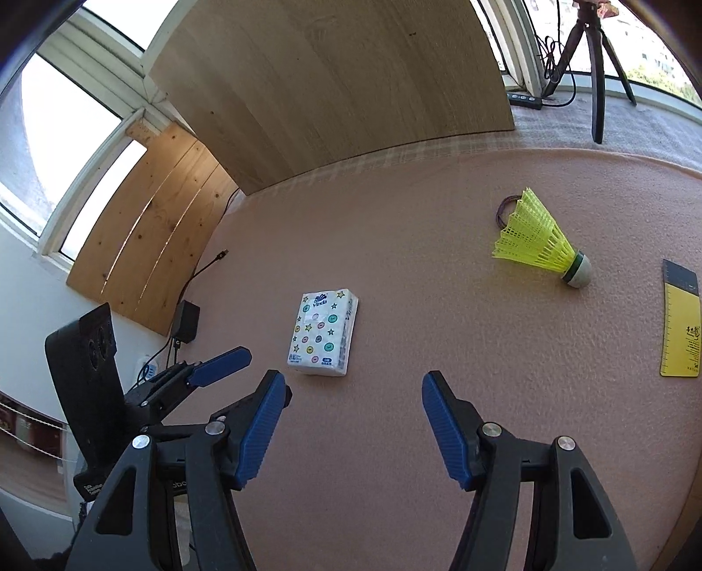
1. Which is closest to the camera between the spot at pixel [201, 231] and the spot at pixel [223, 131]?
the spot at pixel [223, 131]
2. Estimate the camera's range to the spot at pixel [554, 278].
~7in
3. What distance separates the spot at pixel [133, 345] from the camera?
~17in
